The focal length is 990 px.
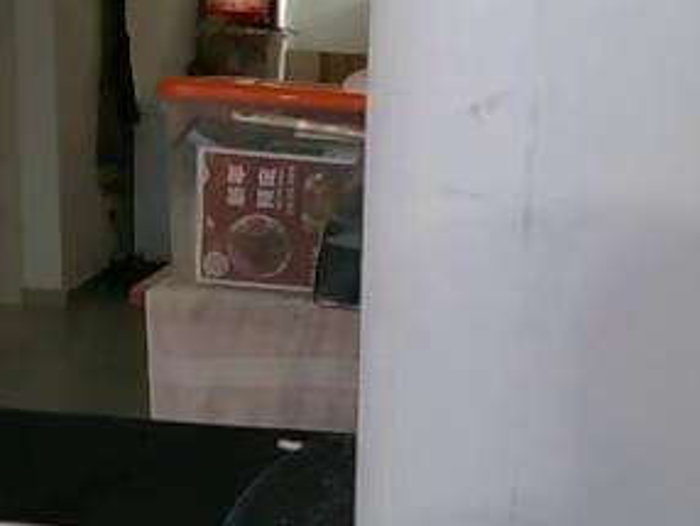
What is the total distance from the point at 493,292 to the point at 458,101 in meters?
0.012

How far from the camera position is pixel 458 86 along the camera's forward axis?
6.1cm

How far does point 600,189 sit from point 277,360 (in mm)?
1302

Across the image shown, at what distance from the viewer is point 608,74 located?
0.057 m

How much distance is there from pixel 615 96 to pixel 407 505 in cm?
2.9

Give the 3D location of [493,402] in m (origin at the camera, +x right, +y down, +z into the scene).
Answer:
(0.009, 0.009, 0.060)

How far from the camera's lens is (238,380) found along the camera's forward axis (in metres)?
1.363

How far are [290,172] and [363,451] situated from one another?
124.1cm

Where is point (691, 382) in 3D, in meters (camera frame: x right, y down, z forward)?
(0.021, 0.007, 0.059)

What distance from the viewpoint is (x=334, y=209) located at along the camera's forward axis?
130.3 centimetres

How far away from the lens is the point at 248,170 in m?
1.308

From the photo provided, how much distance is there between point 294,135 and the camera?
4.302 feet

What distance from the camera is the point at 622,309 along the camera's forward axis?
58 millimetres

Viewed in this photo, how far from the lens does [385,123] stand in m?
0.066

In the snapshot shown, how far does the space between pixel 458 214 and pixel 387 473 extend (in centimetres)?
1.8

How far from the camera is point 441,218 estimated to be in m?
0.062

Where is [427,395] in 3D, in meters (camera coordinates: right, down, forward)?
(0.005, 0.009, 0.063)
